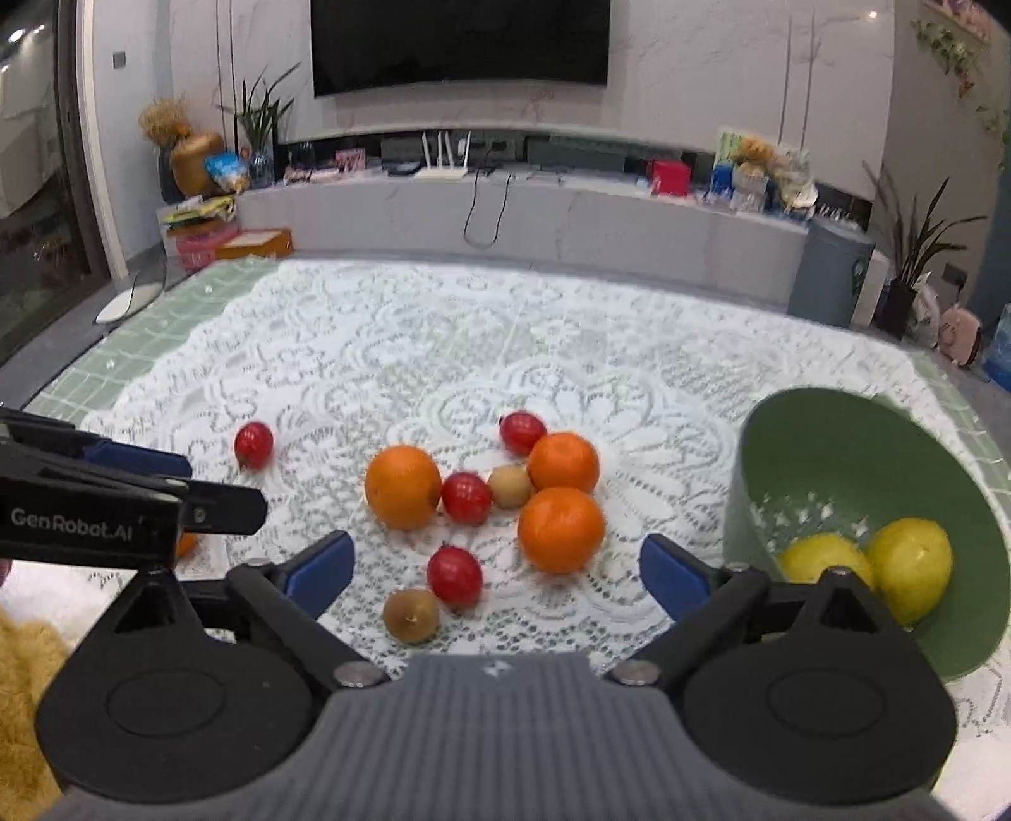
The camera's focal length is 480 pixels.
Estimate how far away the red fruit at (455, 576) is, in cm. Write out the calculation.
Actual size ≈ 3.3 cm
Edge pixels: (433, 554), (479, 600)
Size in pixels = √((479 - 433)² + (600 - 554)²) = 65 px
Depth = focal length × actual size / size in pixels = 480 × 3.3 / 65 = 24.4 cm
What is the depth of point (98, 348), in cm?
46.6
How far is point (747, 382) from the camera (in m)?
0.399
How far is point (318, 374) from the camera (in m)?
0.401
